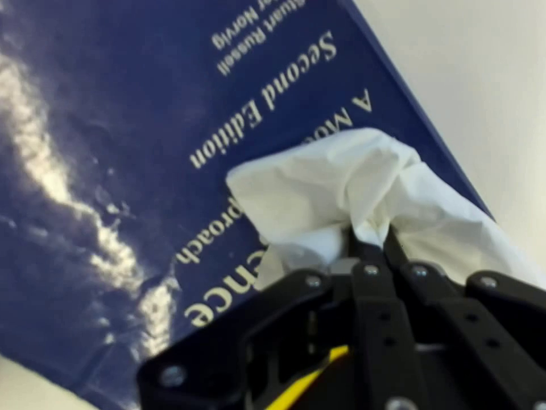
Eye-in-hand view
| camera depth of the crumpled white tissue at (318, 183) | 6 inches. |
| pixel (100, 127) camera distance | 6 inches. |
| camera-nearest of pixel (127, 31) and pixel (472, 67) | Pixel (127, 31). |
